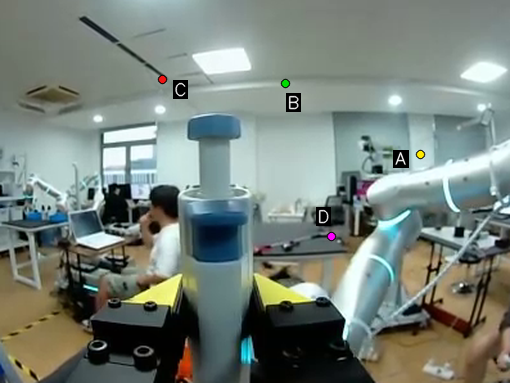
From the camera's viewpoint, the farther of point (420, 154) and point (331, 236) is point (420, 154).
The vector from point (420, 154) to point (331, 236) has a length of 4.23m.
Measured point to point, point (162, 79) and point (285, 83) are 1.72m apart.
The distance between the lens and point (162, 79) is 3.32m.
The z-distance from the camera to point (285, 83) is 3.63m.
